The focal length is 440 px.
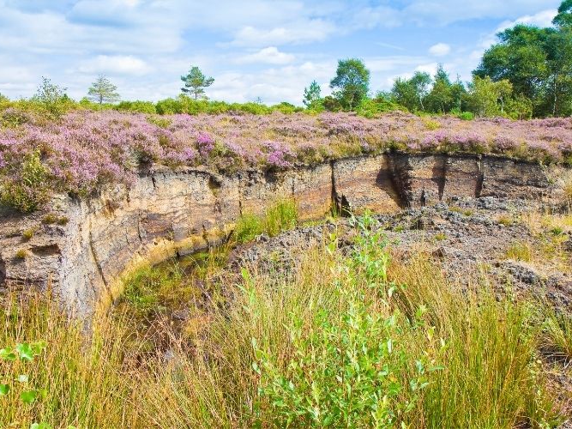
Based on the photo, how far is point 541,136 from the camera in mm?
21187

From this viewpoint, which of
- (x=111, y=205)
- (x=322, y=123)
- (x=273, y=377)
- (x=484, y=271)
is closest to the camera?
(x=273, y=377)

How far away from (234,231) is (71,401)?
9.15 metres

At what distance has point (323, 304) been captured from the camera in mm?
5527

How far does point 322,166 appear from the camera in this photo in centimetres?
1686

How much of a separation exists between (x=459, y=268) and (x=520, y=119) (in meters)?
28.7

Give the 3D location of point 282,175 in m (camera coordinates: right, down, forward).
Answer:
(-0.12, -1.40, 15.68)

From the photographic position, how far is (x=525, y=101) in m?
37.1

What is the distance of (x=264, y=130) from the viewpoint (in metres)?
18.4

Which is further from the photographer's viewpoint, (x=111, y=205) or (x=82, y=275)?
(x=111, y=205)

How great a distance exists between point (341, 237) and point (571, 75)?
121 ft

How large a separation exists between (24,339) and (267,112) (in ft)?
75.6

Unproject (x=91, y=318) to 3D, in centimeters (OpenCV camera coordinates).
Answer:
(-311, 166, 702)

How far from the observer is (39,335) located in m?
5.12

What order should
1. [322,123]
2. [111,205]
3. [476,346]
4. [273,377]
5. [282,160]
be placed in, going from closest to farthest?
[273,377], [476,346], [111,205], [282,160], [322,123]

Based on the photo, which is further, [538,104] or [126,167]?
[538,104]

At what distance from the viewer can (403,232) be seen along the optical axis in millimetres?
12151

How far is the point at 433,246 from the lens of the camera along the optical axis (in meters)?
10.1

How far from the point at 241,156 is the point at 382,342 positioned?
470 inches

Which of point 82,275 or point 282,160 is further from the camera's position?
point 282,160

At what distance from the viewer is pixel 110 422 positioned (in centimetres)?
425

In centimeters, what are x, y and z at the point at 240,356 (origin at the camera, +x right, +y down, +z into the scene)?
(-49, 153, 472)

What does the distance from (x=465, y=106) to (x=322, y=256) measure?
32.5 metres
